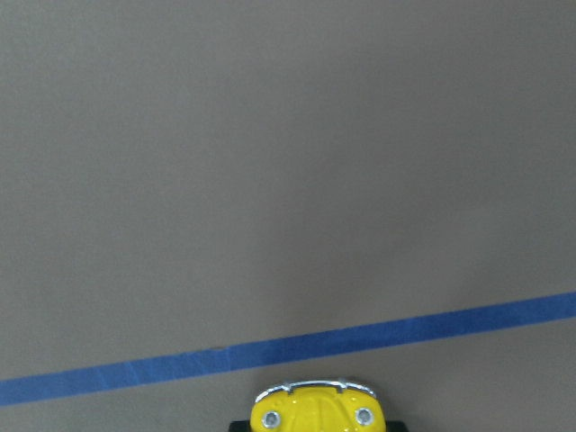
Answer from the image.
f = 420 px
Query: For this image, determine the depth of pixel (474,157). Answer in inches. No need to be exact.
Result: 6 inches.
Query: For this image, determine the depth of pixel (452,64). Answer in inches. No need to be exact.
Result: 6 inches.
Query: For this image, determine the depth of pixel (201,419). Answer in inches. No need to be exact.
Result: 6 inches.
